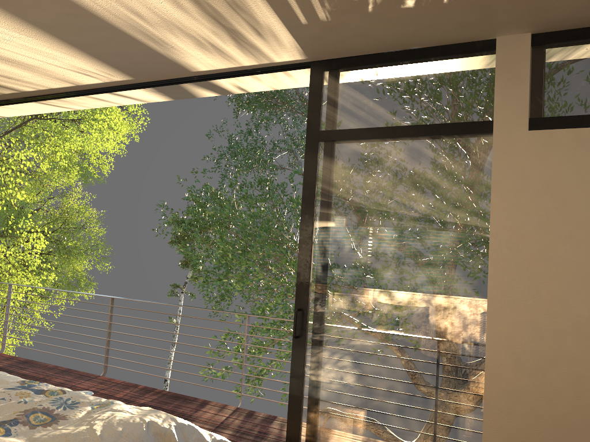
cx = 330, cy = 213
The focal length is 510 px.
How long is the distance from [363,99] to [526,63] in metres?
0.88

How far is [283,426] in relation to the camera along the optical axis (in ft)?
12.6

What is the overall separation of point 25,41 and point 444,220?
2.36m

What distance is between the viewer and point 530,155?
2.45 metres

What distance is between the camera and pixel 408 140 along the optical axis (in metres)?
2.77

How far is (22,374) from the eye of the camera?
4.85m

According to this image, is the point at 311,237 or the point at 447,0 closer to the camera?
the point at 447,0

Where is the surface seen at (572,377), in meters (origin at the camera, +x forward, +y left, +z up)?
(2.28, -1.08, -0.73)

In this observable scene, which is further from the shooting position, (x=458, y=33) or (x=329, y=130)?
(x=329, y=130)

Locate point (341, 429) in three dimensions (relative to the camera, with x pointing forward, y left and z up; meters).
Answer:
(2.77, -0.06, -1.18)

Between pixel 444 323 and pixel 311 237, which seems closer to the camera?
pixel 444 323

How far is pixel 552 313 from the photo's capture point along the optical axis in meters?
2.34

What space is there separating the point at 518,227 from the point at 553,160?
1.17ft

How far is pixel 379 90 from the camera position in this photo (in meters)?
2.88

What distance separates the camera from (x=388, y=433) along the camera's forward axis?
8.70 ft

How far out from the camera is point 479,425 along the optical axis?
2463 millimetres

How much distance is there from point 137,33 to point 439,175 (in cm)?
168

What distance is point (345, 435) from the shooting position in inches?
108

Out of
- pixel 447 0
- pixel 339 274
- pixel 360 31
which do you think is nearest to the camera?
pixel 447 0

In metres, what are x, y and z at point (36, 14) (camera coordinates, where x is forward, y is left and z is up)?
(2.22, 1.28, 0.87)

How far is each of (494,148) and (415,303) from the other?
89 cm

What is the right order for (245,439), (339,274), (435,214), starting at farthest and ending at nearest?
1. (245,439)
2. (339,274)
3. (435,214)

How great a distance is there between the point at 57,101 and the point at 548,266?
14.0 ft
